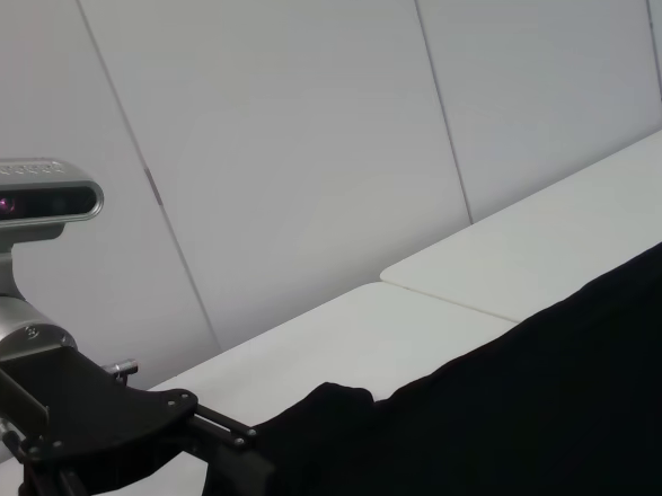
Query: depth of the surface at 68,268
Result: approx. 739 mm
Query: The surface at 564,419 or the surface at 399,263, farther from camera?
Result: the surface at 399,263
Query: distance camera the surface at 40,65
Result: approx. 694 mm
